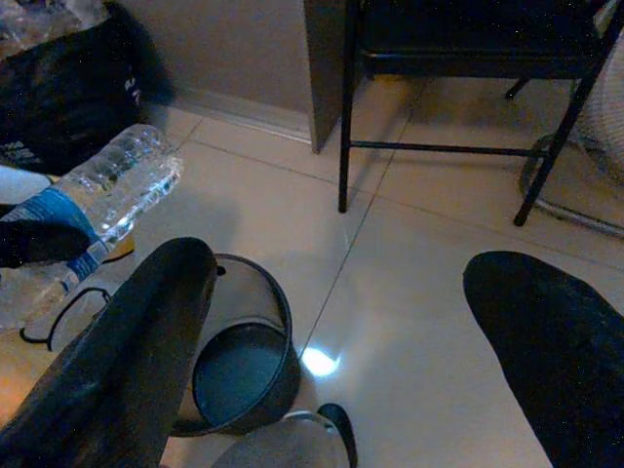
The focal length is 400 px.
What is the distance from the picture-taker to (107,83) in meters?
0.912

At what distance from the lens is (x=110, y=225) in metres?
0.294

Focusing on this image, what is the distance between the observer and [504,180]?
0.929 metres

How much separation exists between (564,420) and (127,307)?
0.261ft

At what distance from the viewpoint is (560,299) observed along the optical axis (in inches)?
2.76

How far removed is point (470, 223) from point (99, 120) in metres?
0.884

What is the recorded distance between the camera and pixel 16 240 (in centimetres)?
22.7

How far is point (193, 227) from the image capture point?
931 mm

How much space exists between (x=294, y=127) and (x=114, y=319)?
1.013 meters

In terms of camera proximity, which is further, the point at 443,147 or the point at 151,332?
the point at 443,147

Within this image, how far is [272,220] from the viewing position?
925 millimetres

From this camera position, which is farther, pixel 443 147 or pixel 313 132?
pixel 313 132

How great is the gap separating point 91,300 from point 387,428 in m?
0.513

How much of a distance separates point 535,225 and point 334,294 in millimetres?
464

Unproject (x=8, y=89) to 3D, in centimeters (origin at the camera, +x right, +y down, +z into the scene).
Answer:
(-62.5, -29.2, 80.7)

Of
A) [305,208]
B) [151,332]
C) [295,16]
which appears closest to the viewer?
[151,332]

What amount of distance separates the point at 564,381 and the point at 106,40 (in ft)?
3.476

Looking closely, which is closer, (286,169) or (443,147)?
(443,147)

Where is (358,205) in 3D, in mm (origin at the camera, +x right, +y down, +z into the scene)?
(107, -61, 929)

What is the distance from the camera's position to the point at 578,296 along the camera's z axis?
68 millimetres

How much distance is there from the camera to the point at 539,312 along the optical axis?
2.93 inches

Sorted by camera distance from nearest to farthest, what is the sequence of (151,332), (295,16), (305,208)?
1. (151,332)
2. (295,16)
3. (305,208)

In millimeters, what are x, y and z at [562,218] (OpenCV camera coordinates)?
(546, -27, 859)
